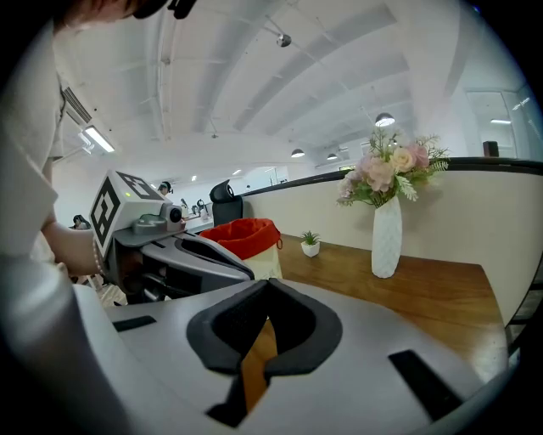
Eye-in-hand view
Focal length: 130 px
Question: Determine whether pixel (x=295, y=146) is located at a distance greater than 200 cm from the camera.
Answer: yes

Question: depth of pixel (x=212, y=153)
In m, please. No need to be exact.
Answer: roughly 3.96 m

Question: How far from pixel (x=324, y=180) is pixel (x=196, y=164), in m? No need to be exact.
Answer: roughly 4.61 m

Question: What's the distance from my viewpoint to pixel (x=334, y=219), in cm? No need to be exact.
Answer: roughly 47 cm

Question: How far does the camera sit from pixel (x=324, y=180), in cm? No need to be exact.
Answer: roughly 47 cm

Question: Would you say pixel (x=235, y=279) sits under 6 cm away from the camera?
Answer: no

